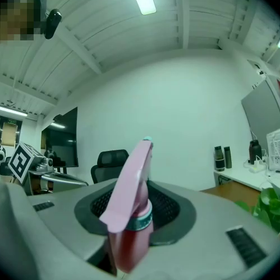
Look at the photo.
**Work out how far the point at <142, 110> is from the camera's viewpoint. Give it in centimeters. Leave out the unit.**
100.0

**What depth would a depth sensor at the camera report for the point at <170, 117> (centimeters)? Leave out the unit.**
90.5

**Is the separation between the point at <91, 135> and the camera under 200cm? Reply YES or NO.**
YES

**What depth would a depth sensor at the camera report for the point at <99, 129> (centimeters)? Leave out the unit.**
113.6

